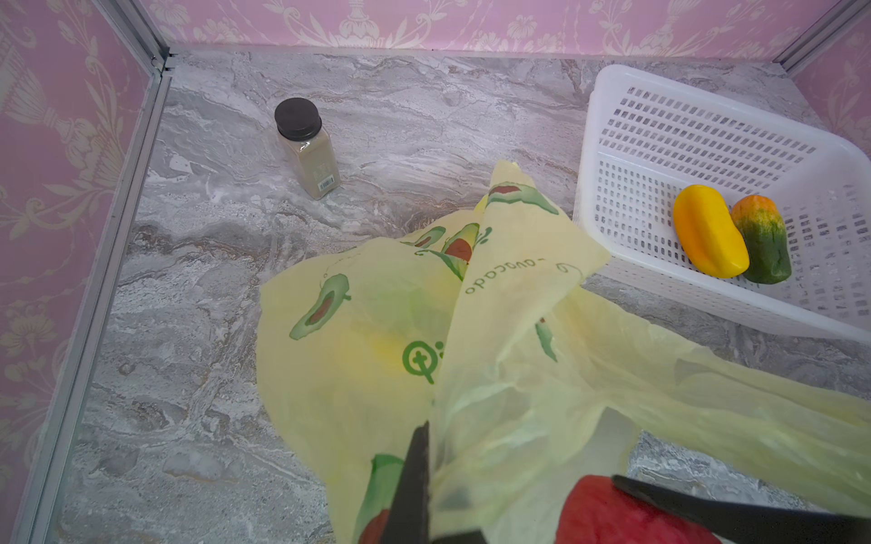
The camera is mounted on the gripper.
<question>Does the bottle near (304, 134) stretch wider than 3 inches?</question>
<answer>No.</answer>
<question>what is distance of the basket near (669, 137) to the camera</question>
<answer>17.0 inches.</answer>
